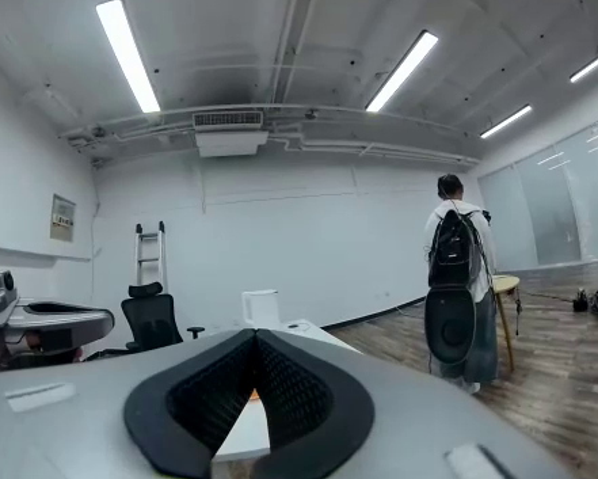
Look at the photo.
The range from the camera to the spot at 311,297 is 2.84 m.
The camera sees the spot at 163,274 at a depth of 2.21 m.
Seen from the camera, the spot at 237,254 lies at a depth of 2.62 m.
A string stretched from the spot at 237,254 to the spot at 205,64 would measure 2.32 m.
Measured from the camera, the spot at 205,64 is 1.62 m away.
The depth at the spot at 396,152 is 3.21 m.
From the lens, the spot at 168,129 is about 2.06 m away.
The camera is separated from the spot at 120,178 by 2.20 m.
